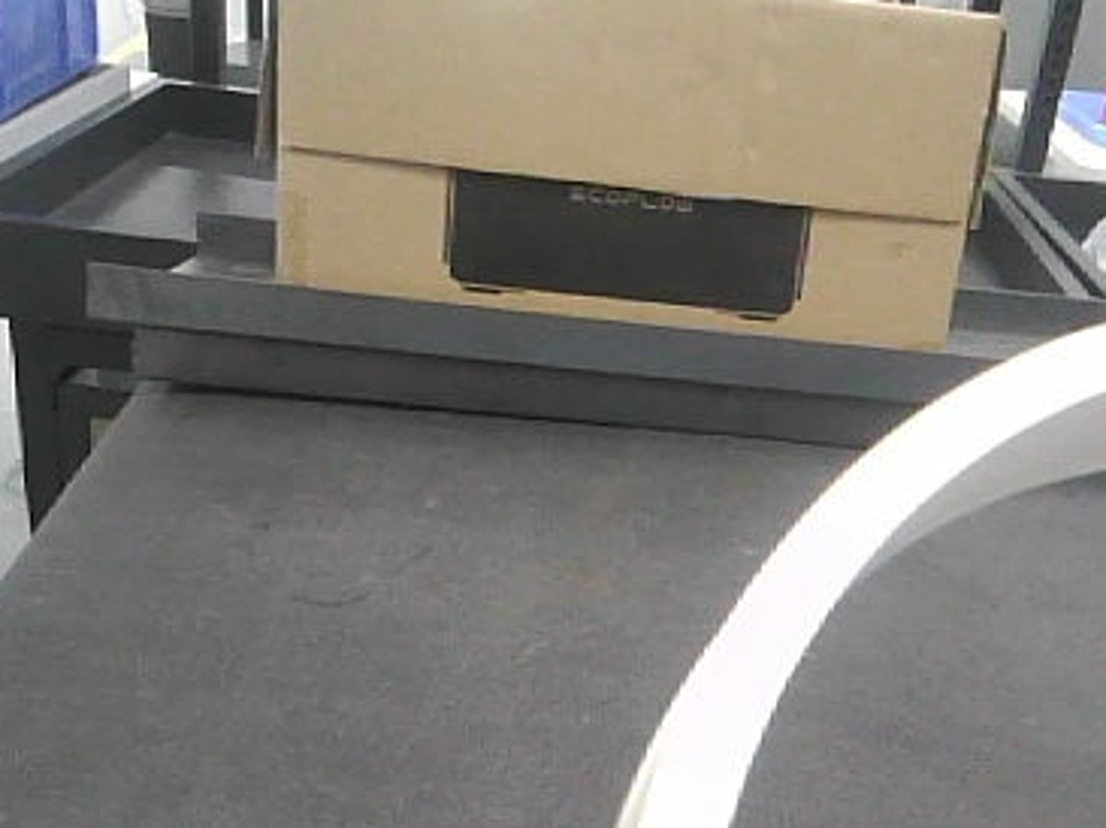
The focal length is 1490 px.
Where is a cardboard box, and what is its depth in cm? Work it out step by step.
Pixel: (518, 137)
Edges: (278, 107), (974, 190)
Span in pixels = √((974 - 278)² + (190 - 107)²) = 701 px
Real span ≈ 46.1 cm
Depth = focal length × real span / span in pixels = 1490 × 46.1 / 701 = 98.0 cm
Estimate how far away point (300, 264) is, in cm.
101.6
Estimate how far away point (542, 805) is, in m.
0.675
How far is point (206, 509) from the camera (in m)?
0.896
